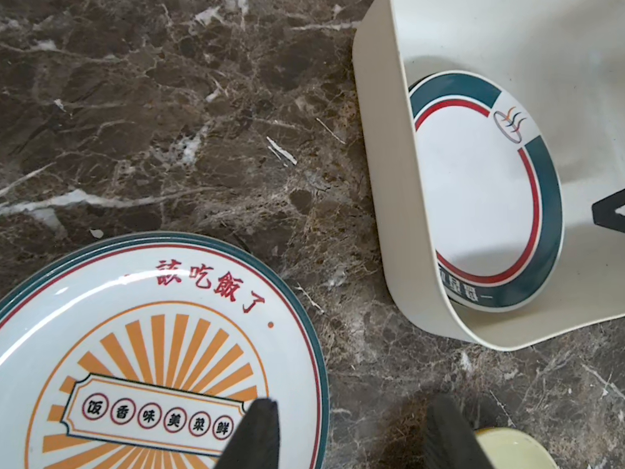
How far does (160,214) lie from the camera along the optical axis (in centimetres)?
26.1

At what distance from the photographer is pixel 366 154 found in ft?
0.985

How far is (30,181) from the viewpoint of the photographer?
0.785 feet

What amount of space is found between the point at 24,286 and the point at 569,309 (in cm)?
35.8

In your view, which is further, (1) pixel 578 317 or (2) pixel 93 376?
(1) pixel 578 317

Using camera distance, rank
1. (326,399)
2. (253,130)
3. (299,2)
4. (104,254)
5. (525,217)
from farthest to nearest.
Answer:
(525,217) → (299,2) → (253,130) → (326,399) → (104,254)

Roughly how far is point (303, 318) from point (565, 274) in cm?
25.8

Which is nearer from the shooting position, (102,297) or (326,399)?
(102,297)

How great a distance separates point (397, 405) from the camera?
0.299m

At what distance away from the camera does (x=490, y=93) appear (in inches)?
13.56

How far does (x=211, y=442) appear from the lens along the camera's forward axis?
0.811 ft

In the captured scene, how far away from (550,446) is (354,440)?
179 mm

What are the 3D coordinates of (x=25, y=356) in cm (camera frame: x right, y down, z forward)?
(-13.5, 5.2, 22.1)

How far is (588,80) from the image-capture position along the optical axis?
424 millimetres

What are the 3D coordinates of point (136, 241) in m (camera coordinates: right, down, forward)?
(-0.090, 0.002, 0.232)

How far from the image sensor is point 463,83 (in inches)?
13.14

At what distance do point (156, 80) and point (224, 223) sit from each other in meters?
0.095

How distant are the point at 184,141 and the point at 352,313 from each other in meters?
0.153

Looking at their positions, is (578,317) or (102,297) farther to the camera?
(578,317)

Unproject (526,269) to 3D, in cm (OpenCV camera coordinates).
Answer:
(17.8, 2.6, 33.9)

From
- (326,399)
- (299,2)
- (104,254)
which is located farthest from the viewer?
(299,2)

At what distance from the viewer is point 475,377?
1.068ft

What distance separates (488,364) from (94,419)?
0.265 m
